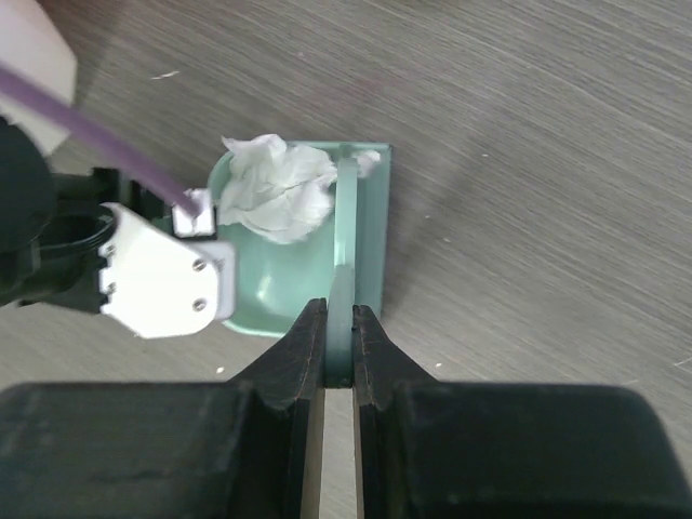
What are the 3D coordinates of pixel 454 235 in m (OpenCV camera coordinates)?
(0.076, -0.017, 0.300)

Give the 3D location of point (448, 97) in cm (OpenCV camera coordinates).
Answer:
(7.0, -11.3, 29.5)

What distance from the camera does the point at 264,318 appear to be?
322 mm

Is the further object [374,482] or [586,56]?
[586,56]

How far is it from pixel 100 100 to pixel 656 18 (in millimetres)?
410

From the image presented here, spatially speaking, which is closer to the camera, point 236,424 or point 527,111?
point 236,424

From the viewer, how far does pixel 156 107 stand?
1.108 ft

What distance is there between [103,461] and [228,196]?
0.289 metres

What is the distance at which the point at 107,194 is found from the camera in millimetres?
218

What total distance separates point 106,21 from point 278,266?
0.809 ft

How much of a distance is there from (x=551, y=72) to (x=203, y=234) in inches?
9.73

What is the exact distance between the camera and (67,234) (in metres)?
0.208

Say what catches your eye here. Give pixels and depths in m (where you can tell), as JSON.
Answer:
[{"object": "crumpled wad", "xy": [277, 190], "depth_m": 0.295}, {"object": "thin green scraper", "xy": [344, 283]}]

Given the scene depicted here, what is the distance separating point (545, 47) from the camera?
0.280 m

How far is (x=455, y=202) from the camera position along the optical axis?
11.74 inches

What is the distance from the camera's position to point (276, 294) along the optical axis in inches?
12.79

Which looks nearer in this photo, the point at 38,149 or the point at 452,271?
the point at 38,149

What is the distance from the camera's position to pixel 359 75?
1.001 feet
